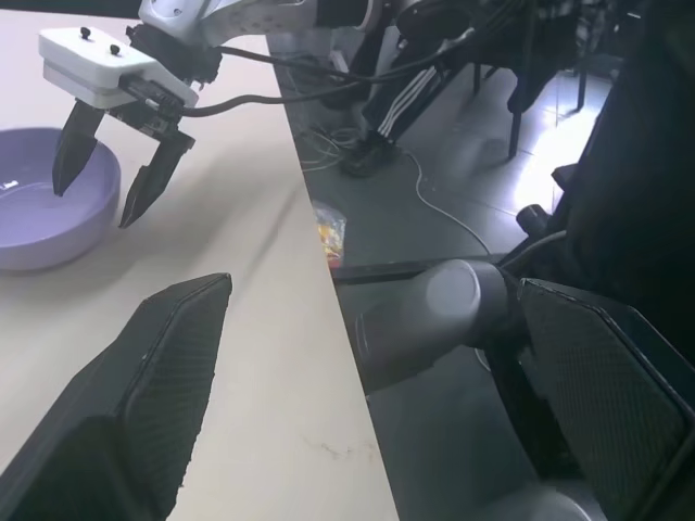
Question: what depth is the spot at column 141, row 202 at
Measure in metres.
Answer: Looks like 0.324 m.

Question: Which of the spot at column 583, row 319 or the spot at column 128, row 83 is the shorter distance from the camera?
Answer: Looks like the spot at column 583, row 319.

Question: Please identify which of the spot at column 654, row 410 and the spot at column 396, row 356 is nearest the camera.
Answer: The spot at column 654, row 410 is nearer.

